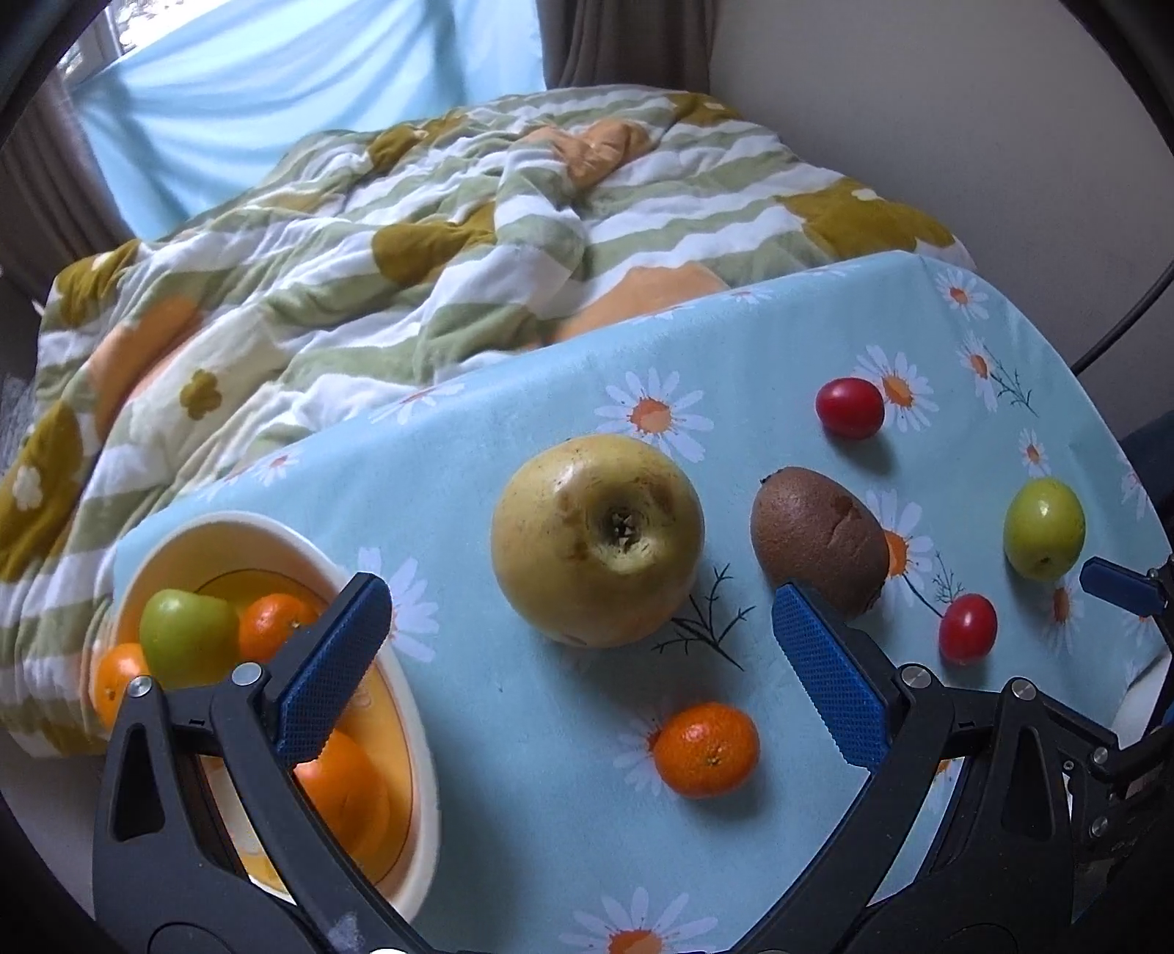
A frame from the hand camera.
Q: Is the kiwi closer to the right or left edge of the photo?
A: right
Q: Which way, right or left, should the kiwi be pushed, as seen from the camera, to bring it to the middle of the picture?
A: left
